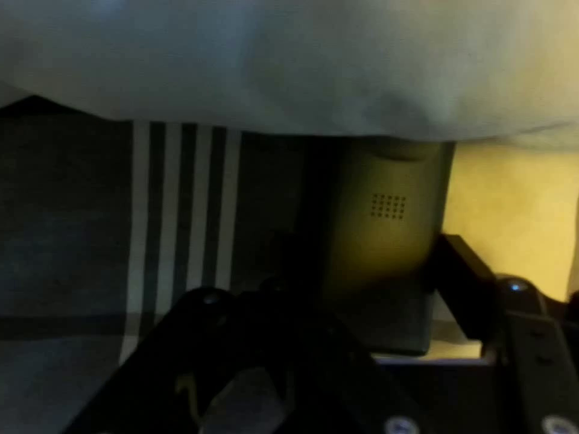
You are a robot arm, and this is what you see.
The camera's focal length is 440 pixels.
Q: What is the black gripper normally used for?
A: It is used for grasping and holding objects.
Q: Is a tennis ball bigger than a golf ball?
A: Yes, a tennis ball is bigger than a golf ball.
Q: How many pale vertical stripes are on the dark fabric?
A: Four stripes
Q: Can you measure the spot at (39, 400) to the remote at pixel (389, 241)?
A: 14.0 cm.
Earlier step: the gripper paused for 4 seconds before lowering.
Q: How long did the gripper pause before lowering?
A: The gripper paused for 4 seconds.
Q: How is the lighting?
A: The scene is dim, with a yellowish glow on the right side.
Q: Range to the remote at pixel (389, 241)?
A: 15.0 cm.
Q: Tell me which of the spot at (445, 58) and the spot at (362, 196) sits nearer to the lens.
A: The spot at (445, 58).
